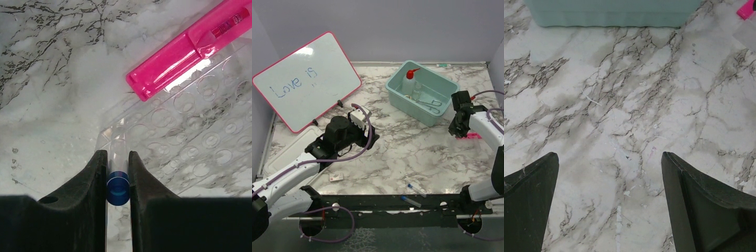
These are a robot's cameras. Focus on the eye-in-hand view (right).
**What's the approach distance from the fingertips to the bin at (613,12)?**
Close to 26.0 centimetres.

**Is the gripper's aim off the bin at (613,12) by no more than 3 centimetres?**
Yes.

